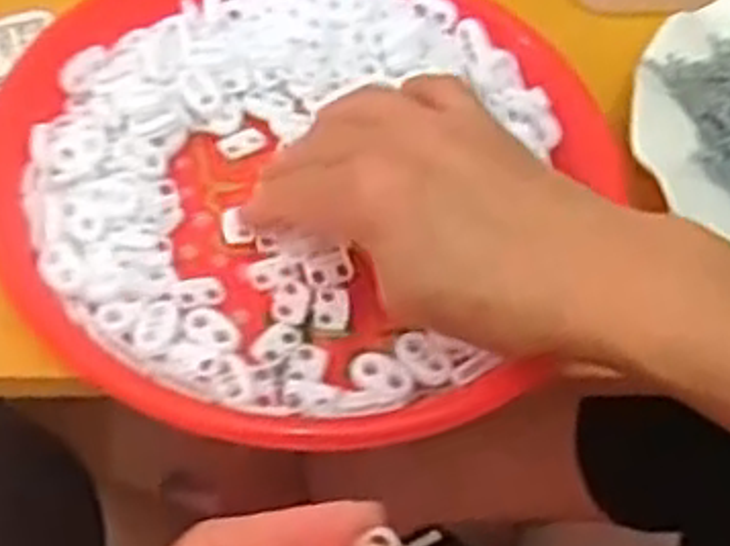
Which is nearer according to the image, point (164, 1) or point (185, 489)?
point (164, 1)

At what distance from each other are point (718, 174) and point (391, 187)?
0.177 metres

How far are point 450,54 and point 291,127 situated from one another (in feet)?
0.253

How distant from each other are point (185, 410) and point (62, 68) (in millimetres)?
162

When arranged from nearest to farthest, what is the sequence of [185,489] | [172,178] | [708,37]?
[172,178], [708,37], [185,489]

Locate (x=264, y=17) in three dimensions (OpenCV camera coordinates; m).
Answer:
(-0.043, -0.108, 0.493)

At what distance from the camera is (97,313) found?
0.414m

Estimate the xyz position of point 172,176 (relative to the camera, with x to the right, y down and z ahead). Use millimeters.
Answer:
(-76, -38, 456)

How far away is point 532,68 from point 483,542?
1.576 ft

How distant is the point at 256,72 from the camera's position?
0.478 metres

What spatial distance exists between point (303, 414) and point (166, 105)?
0.469ft

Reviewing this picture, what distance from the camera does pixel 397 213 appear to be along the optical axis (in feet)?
1.201

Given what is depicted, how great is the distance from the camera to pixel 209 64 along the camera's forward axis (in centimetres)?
47.2

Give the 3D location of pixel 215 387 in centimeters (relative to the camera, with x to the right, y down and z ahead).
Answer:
(-5.2, 4.0, 40.6)

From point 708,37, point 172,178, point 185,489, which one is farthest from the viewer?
point 185,489

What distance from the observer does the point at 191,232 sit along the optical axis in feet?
1.467

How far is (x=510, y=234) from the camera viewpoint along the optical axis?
35.6 centimetres

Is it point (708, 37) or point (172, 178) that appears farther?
point (708, 37)

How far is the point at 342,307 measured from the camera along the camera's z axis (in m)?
0.436

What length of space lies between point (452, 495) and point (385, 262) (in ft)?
1.283

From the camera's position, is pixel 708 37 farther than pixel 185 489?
No

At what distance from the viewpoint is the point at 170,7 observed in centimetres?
49.5

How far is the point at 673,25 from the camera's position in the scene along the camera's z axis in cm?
50.3
